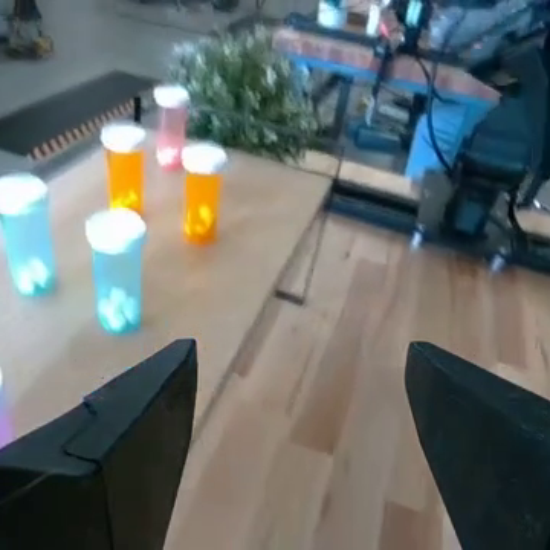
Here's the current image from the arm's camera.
[request] If the gripper needs to reach the pink bottle @ 173,100, does it go right or left from the camera's viewpoint?
[reply] left
[request] If the camera were rotated 180 degrees about its viewing axis, would the pink bottle @ 173,100 appear to the right of the gripper?
[reply] yes
